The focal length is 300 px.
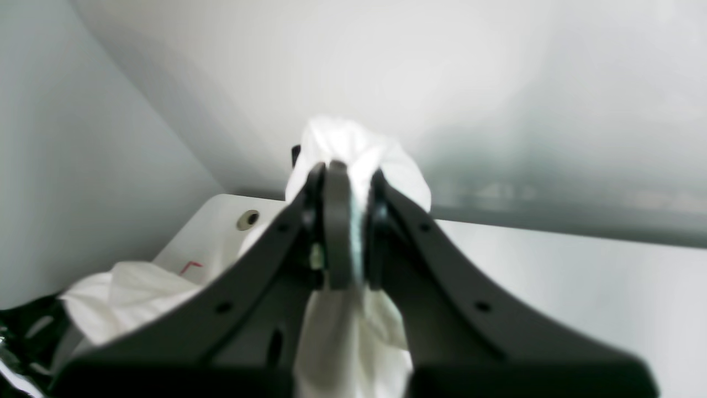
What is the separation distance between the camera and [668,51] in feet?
1.17

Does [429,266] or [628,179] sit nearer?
[429,266]

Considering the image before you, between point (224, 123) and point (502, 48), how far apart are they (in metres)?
0.61

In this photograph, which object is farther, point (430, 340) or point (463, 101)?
point (463, 101)

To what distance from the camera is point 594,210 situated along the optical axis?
21.99 inches

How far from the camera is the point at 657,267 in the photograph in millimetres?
428

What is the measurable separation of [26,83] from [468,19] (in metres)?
0.83

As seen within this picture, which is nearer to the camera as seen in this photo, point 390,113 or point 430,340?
point 430,340

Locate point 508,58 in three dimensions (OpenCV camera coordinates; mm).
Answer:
(219, -201, 430)

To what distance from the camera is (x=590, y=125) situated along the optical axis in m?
0.45

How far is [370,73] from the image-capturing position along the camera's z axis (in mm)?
513

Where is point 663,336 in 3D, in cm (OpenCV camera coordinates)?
(38.7, 17.2, 37.2)

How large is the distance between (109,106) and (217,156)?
0.849 ft

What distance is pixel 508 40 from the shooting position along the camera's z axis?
41.3cm

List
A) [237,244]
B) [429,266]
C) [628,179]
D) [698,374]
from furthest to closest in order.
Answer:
[237,244] > [628,179] > [698,374] > [429,266]

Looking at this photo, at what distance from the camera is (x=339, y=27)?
1.556ft

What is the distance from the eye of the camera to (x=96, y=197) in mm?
712

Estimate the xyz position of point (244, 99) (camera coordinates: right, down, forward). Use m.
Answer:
(-0.239, -0.216, 0.656)

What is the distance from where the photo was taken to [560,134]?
0.48 m

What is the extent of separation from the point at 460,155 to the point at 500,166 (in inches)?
2.95

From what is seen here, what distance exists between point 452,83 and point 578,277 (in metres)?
0.35

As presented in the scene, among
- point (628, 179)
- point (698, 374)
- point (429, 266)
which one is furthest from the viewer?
point (628, 179)

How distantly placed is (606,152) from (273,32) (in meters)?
0.58
